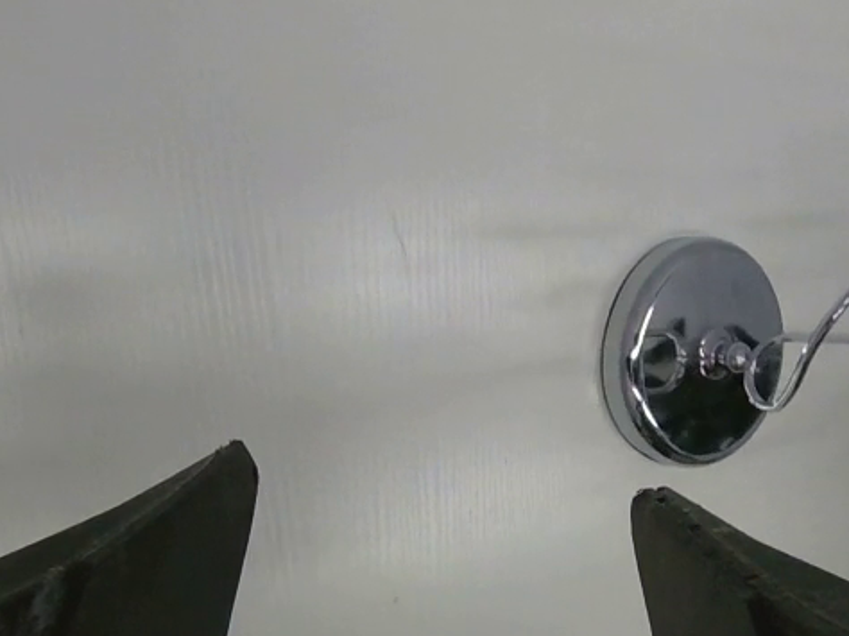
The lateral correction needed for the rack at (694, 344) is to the right.
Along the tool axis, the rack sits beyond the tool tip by 0.23 m.
